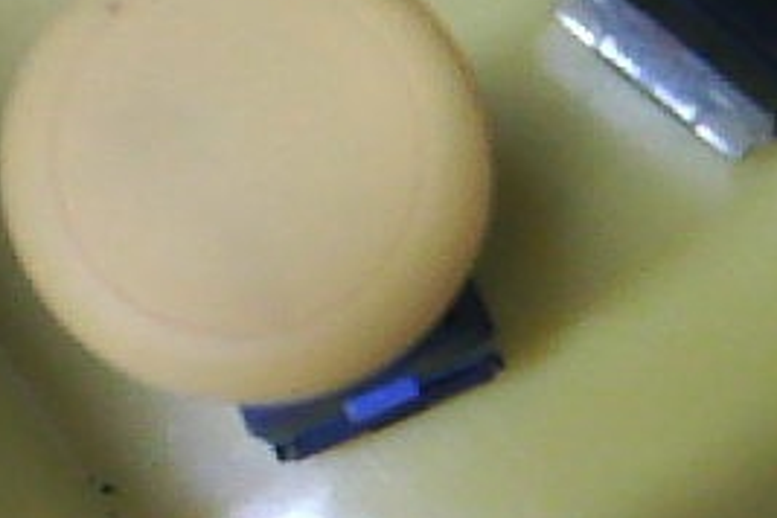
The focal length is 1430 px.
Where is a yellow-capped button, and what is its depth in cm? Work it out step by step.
Pixel: (248, 146)
Edges: (4, 165), (490, 165)
Apparent size = 490 - 4 = 486 px
Real size ~ 3.8 cm
Distance from the camera = focal length * real size / apparent size = 1430 * 3.8 / 486 = 11.2 cm
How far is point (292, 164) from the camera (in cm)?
11.2
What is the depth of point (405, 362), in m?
0.15
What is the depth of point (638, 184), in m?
0.19
